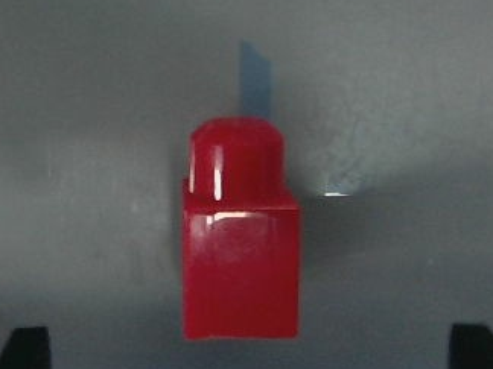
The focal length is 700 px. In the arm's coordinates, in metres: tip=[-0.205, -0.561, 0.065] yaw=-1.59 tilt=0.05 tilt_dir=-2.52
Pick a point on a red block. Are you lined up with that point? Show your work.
Red block: pixel (242, 245)
Spot straight below the gripper: (242, 289)
Offset right in the picture ≈ 0.000 m
Offset up in the picture ≈ 0.012 m
Picture right, in the arm's axes = (cos(yaw), sin(yaw)) = (cos(-1.59), sin(-1.59)) = (-0.019, -1.000)
Picture up, in the arm's axes = (-sin(yaw), cos(yaw)) = (1.000, -0.019)
Move = offset right × picture right + offset up × picture up = 0.000 × (-0.019, -1.000) + 0.012 × (1.000, -0.019) = (0.012, 0.000) m
Goal = tip + move = (-0.205, -0.561) + (0.012, 0.000) = (-0.193, -0.561) m
Distance to move = √(0.012² + 0.000²) = 0.012 m
Lined up (within 0.02 m)? 0.012 < 0.02, so yes
